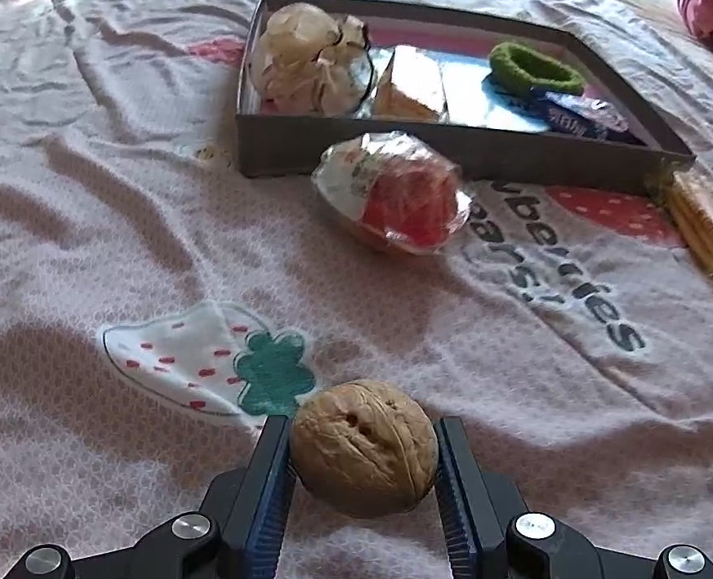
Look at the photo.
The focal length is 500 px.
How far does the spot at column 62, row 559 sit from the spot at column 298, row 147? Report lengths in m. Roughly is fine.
Roughly 0.23 m
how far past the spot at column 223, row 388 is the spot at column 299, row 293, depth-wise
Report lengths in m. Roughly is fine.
Roughly 0.03 m
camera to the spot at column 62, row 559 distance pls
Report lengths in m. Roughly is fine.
Roughly 0.06 m
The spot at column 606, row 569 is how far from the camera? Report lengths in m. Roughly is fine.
Roughly 0.07 m
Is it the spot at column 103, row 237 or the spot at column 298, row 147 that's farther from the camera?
The spot at column 298, row 147
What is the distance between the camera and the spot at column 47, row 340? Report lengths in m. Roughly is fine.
Roughly 0.16 m
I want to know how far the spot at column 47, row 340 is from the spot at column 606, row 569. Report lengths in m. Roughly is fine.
Roughly 0.19 m
